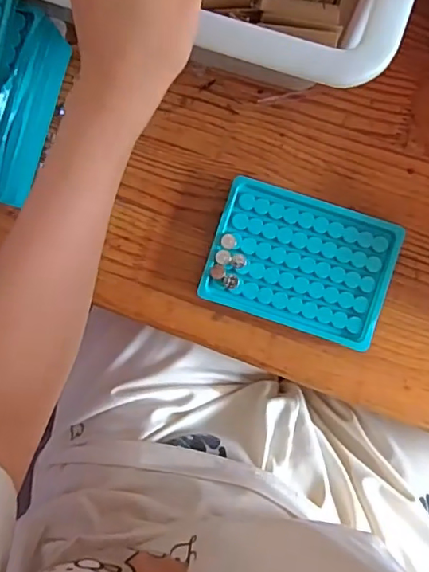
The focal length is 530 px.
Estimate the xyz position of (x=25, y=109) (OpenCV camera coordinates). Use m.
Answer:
(-0.132, -0.124, 0.360)

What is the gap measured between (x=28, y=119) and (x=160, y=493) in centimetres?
27.7

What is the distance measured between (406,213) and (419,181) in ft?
0.088

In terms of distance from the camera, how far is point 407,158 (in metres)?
0.403

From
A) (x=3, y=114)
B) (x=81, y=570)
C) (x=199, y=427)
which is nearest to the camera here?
(x=81, y=570)

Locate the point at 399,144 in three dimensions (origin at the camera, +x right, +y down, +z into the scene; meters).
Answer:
(0.143, -0.110, 0.404)

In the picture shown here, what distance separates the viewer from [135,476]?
38.7cm

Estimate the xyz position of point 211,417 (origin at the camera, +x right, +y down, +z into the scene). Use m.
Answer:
(-0.003, 0.104, 0.430)

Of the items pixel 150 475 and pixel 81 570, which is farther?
pixel 150 475

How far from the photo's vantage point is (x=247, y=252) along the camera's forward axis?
393 millimetres

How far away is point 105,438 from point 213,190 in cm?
21.3

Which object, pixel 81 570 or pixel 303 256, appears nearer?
pixel 81 570

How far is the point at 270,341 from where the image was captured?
1.344 ft

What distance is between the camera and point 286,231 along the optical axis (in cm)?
39.4

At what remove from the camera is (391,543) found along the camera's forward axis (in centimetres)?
40.5

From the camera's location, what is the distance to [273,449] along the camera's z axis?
41.4cm

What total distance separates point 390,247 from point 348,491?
0.190 meters

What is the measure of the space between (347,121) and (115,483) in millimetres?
323

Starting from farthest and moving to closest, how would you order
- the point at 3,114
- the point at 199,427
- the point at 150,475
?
the point at 199,427 → the point at 150,475 → the point at 3,114

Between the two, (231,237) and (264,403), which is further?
(264,403)

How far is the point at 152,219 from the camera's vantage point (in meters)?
0.412

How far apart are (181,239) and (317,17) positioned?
7.23 inches

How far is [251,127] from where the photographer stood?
0.407 meters
